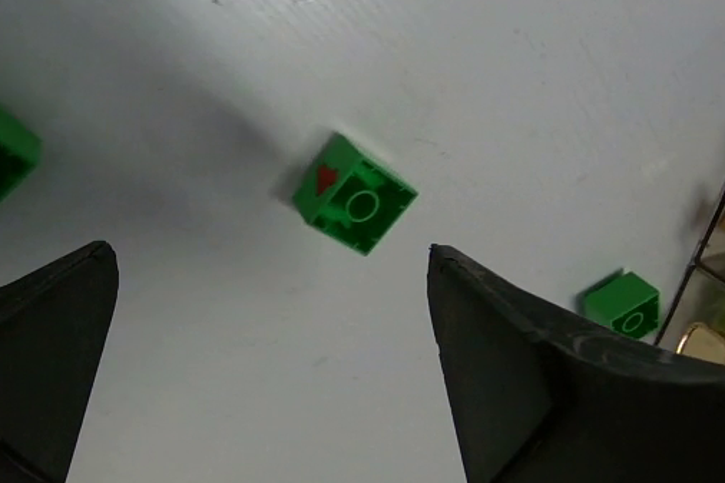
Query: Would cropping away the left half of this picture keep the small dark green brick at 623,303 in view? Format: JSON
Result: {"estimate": "yes"}
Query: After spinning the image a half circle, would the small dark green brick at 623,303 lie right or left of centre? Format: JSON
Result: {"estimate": "left"}
